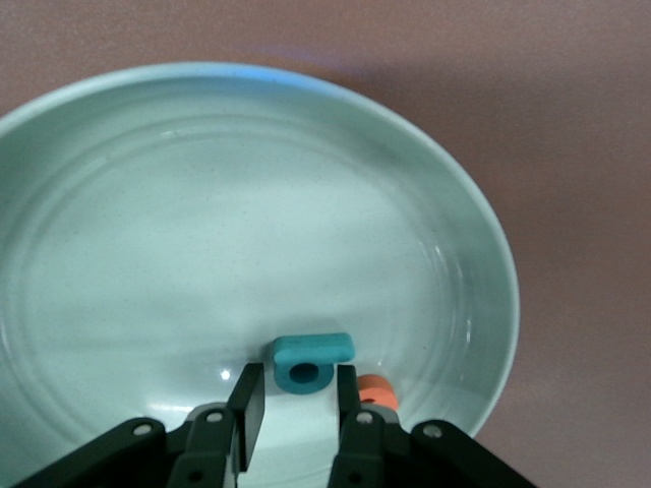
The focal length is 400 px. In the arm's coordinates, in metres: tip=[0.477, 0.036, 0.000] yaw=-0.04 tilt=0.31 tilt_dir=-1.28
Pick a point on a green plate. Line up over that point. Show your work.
Green plate: pixel (202, 254)
Going straight down, the gripper lands at: (302, 388)
Offset right in the picture ≈ -0.033 m
Offset up in the picture ≈ 0.063 m
Picture right, in the arm's axes = (cos(yaw), sin(yaw)) = (cos(-0.04), sin(-0.04)) = (0.999, -0.040)
Picture up, in the arm's axes = (-sin(yaw), cos(yaw)) = (0.040, 0.999)
Move = offset right × picture right + offset up × picture up = -0.033 × (0.999, -0.040) + 0.063 × (0.040, 0.999) = (-0.030, 0.064) m
Target = tip + move = (0.477, 0.036) + (-0.030, 0.064) = (0.447, 0.100) m
Distance to move = √((-0.030)² + 0.064²) = 0.071 m
Already lined up (within 0.02 m)? 0.071 ≥ 0.02, so no
